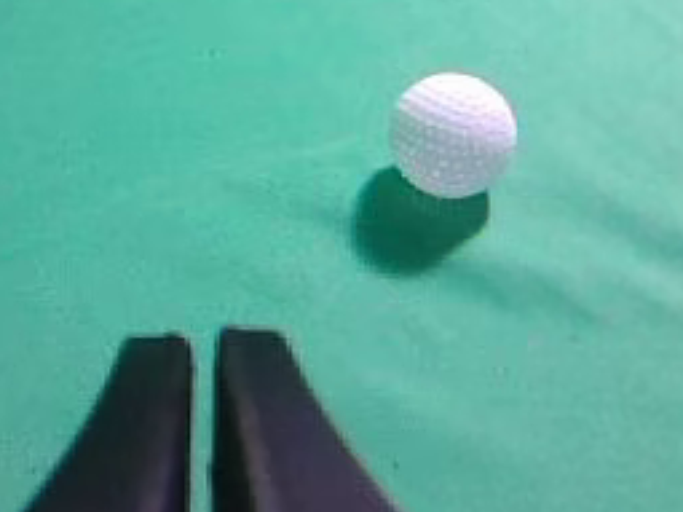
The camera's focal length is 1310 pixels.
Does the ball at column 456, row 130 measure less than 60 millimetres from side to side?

yes

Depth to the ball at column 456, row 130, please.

40.9 centimetres

